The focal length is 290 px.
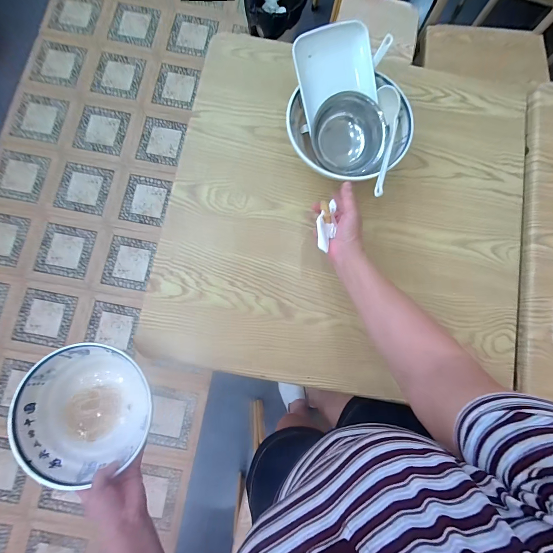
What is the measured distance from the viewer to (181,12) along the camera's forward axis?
55.00 inches

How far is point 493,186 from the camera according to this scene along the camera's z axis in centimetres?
58.5

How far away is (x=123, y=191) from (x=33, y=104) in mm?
588

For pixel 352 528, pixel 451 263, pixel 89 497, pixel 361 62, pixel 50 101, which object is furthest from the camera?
pixel 50 101

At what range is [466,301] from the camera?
0.530 metres

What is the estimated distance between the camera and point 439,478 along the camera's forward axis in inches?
7.60

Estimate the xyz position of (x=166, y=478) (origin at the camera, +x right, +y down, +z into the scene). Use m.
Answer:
(-0.436, 0.804, 1.136)

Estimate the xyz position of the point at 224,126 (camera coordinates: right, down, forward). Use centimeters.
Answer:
(-10.4, -30.1, 57.3)

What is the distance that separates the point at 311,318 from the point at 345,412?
0.285 metres

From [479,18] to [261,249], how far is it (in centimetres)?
151.1

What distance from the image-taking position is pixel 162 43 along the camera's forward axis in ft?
4.553

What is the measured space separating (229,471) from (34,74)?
1.989m

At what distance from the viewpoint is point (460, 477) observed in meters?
0.187

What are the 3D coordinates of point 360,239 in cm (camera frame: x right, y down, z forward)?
(13.0, -5.8, 44.6)

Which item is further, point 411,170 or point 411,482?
point 411,170

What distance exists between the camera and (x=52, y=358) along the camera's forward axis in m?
0.474

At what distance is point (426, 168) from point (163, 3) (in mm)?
1655

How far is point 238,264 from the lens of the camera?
0.541 meters

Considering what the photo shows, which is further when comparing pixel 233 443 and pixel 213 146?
pixel 233 443

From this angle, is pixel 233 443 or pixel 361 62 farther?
pixel 233 443

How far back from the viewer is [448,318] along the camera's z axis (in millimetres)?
522

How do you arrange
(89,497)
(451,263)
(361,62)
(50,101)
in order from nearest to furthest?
(89,497) → (361,62) → (451,263) → (50,101)

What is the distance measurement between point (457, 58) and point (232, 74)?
2.760ft
